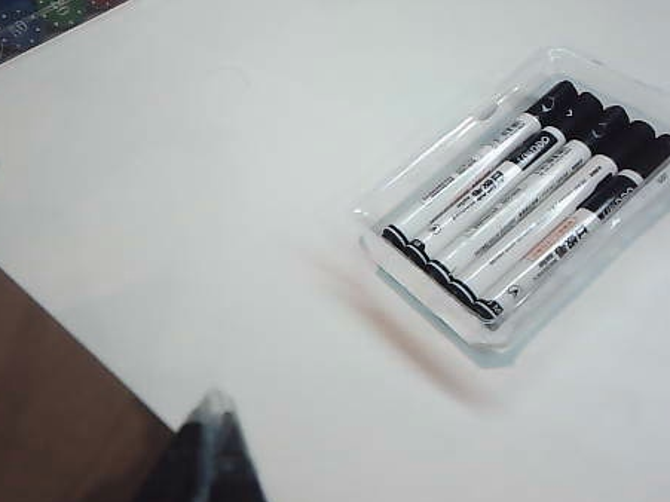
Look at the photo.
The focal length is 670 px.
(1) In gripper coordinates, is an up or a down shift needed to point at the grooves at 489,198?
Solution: down
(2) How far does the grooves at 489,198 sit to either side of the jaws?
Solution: right: 117mm
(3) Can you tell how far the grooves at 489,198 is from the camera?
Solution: approximately 356mm
